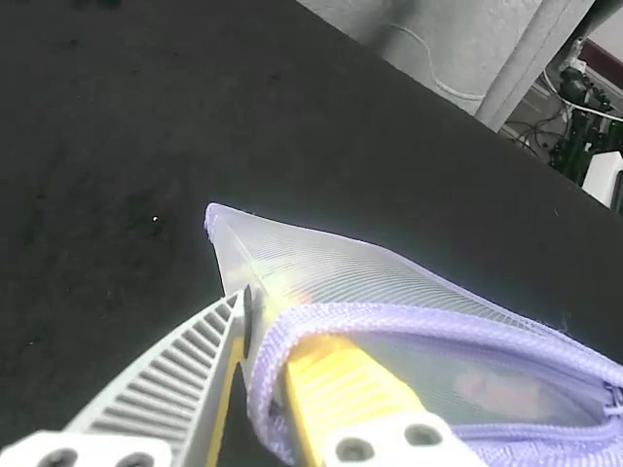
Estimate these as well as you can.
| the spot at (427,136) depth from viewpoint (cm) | 39 |
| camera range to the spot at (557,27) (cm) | 56 |
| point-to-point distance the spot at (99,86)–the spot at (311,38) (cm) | 18 |
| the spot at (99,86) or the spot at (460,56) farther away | spot at (460,56) |
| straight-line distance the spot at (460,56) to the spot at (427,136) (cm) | 30 |
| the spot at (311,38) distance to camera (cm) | 40 |
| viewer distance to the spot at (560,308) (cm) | 36 |
